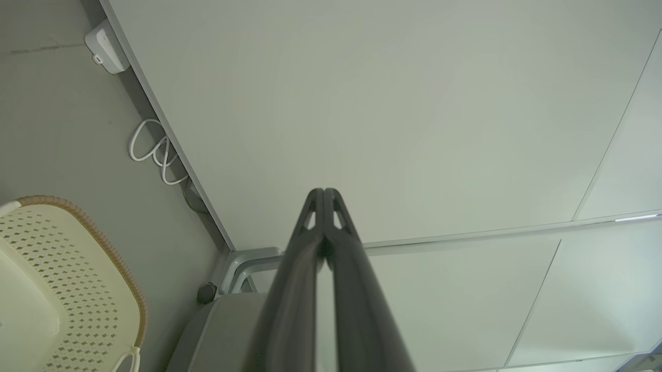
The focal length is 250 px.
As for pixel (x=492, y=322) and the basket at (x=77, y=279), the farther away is pixel (x=492, y=322).
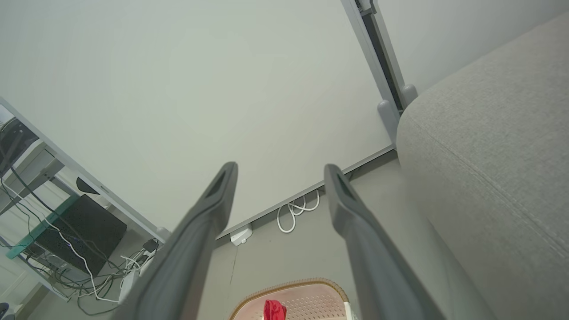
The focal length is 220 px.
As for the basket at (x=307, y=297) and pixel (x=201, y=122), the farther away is pixel (x=201, y=122).
